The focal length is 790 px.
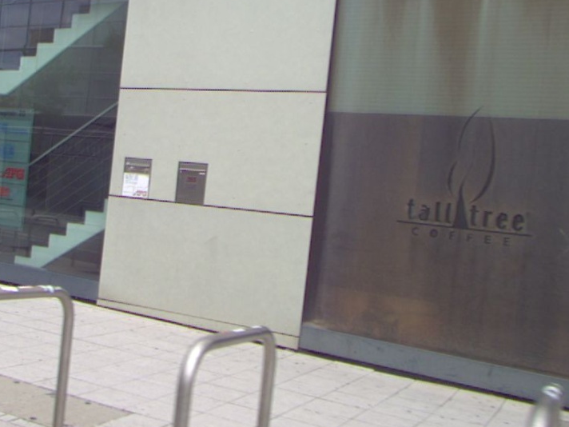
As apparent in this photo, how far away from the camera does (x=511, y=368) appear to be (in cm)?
746

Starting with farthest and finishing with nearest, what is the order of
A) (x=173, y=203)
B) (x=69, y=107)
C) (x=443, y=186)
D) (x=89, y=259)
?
(x=69, y=107) → (x=89, y=259) → (x=173, y=203) → (x=443, y=186)

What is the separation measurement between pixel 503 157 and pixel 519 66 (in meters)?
0.79

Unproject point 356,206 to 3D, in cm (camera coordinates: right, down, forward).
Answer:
(68, -6, 805)

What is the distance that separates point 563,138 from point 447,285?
1605mm

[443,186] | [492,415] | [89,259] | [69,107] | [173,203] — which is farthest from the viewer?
[69,107]

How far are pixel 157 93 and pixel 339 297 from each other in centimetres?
304

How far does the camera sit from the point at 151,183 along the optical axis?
8.97 meters

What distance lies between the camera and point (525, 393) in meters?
7.30

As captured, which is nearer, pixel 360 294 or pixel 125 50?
pixel 360 294

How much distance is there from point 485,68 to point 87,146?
11488mm

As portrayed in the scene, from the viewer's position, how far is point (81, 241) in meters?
9.82

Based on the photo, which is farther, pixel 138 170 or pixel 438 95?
pixel 138 170

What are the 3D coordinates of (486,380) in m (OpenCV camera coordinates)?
(1.78, 1.45, 7.44)

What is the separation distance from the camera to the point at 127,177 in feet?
29.8

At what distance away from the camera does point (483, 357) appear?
24.7 feet

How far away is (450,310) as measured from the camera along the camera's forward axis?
7675 millimetres

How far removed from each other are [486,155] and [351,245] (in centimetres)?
150

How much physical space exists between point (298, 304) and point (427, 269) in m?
1.33

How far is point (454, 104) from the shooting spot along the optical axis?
7738mm

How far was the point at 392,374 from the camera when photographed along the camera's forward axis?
7811mm

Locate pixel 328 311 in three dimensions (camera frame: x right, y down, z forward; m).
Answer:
(0.41, 0.95, 8.14)

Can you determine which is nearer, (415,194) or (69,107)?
(415,194)
